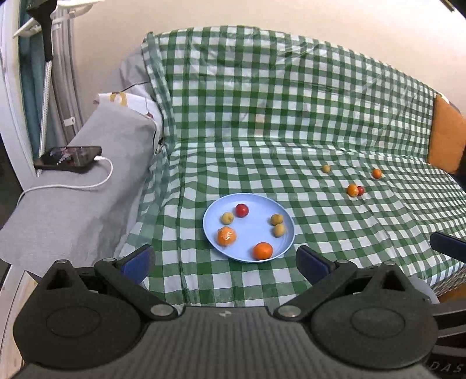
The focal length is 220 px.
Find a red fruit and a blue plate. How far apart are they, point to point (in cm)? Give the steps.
Red fruit: pixel (241, 209), depth ≈ 48.6 cm
Blue plate: pixel (253, 229), depth ≈ 46.5 cm
Difference in the image plane ≈ 4.8 cm
Depth difference = 48.6 − 46.5 = 2.1 cm
Straight-line distance = √(difference in the image plane² + depth difference²) = √(4.8² + 2.1²) = 5.2 cm
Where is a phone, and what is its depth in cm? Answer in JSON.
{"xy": [67, 158], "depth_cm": 33.2}
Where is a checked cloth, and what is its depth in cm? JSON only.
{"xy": [258, 108], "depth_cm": 73.4}
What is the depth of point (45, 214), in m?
0.245
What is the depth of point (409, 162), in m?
0.761
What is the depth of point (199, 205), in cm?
51.3
